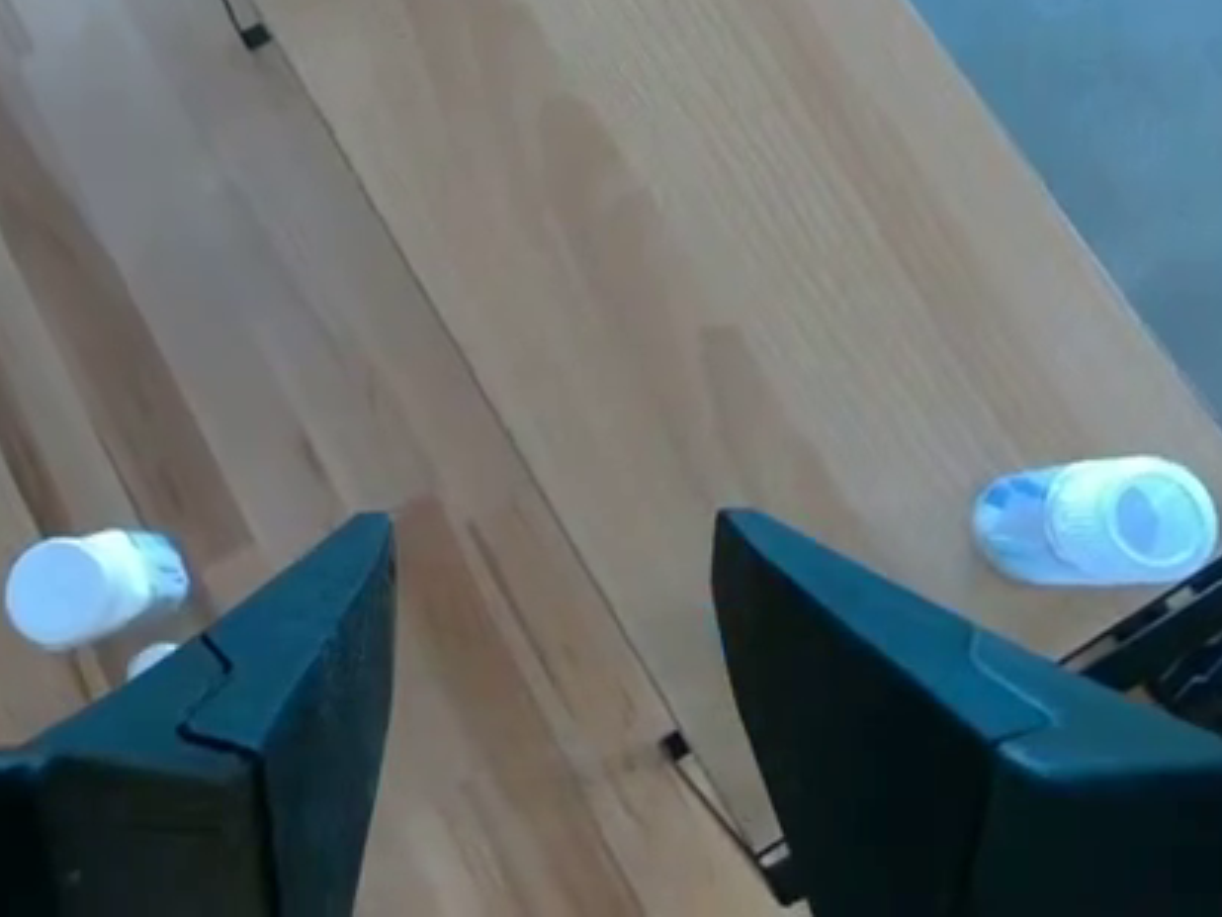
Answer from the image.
With only the camera's flash lighting them and equally reflective surfaces, which should I tell someone will look dimmer, the white bottle at (1090,520) or the white cap at (93,580)? Answer: The white cap.
Is it true that the white bottle at (1090,520) is closer to the camera than the white cap at (93,580)? Answer: Yes.
Which way would you flick the white bottle at (1090,520), left or right from the camera's view, to shrink its gap to the white cap at (93,580)? Answer: Left.
Should the camera swing right or left to carry the white bottle at (1090,520) away from the centre of the view? Answer: Left.
